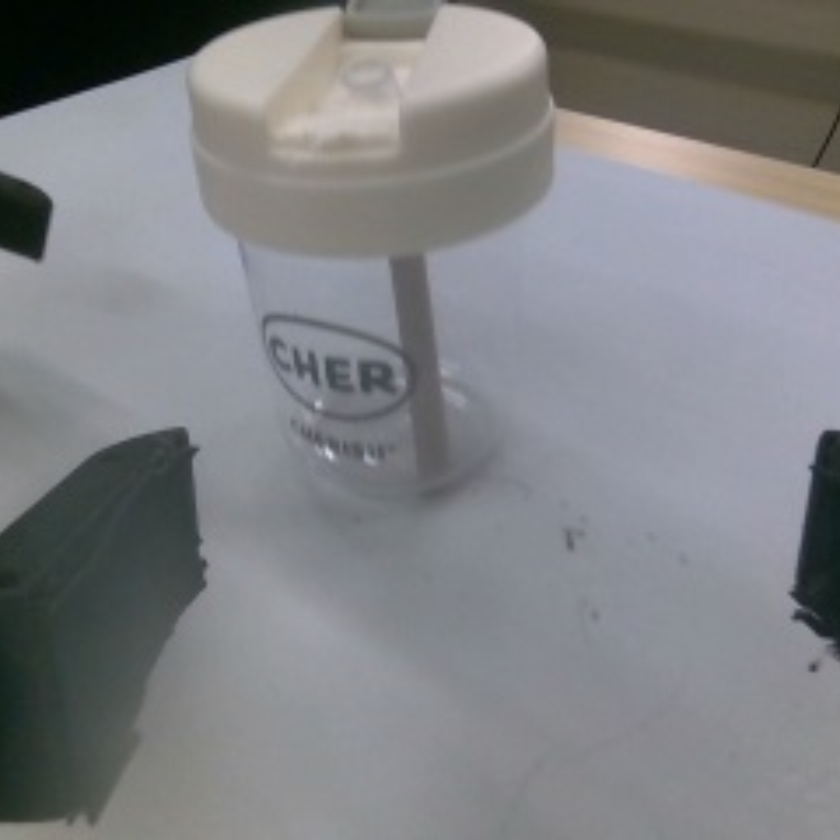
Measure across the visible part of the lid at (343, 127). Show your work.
True size ~ 7.3 cm
Edge pixels: (194, 127), (551, 127)
Size in pixels = 551 - 194 = 357 px
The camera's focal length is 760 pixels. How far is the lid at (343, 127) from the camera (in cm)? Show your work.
Depth = focal length * true size / size in pixels = 760 * 7.3 / 357 = 15.5 cm
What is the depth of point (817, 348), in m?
0.266
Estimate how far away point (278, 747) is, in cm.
16.6
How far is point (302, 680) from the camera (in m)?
0.178
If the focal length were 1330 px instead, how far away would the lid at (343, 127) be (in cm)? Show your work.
Depth = focal length * true size / size in pixels = 1330 * 7.3 / 357 = 27.2 cm
